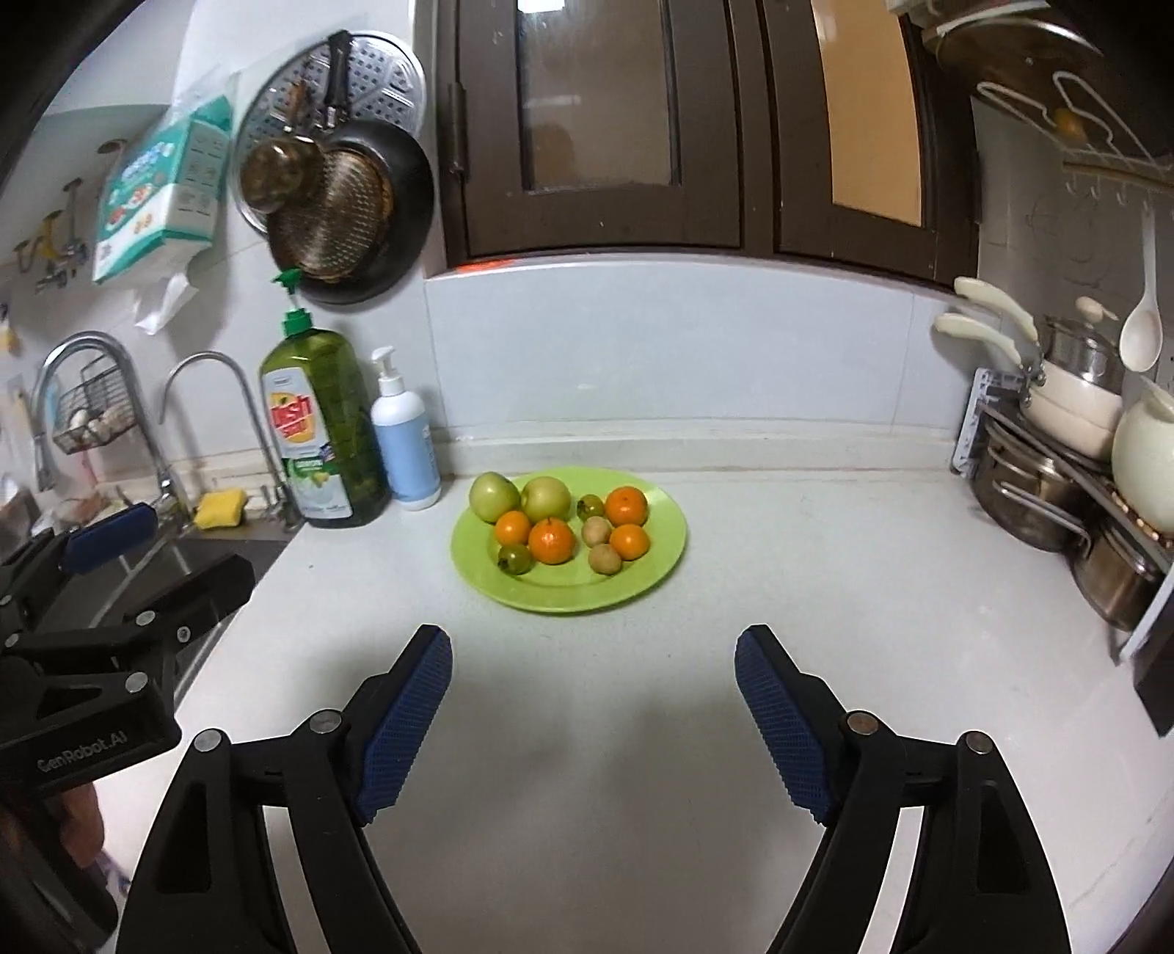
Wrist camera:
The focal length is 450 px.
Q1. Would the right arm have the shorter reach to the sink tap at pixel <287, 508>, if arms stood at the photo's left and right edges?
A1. no

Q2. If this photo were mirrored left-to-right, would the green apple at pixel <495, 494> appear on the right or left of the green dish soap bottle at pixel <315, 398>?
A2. left

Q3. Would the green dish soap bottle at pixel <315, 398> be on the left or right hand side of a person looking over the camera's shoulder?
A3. left

